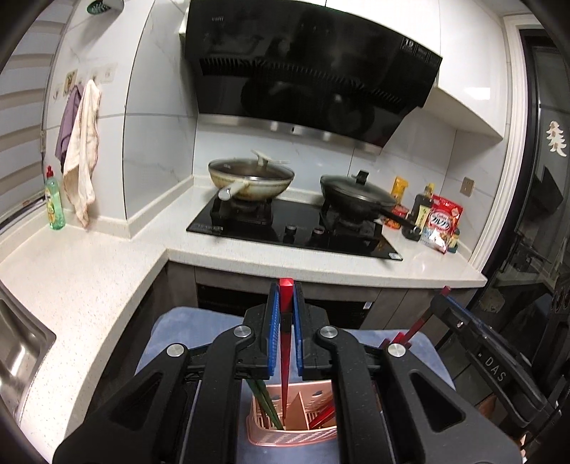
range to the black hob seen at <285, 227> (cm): 78.4
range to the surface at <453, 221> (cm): 82.4
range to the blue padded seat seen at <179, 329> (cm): 39.1
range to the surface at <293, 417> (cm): 23.4
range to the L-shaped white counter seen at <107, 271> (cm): 39.4
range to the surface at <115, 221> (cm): 50.2
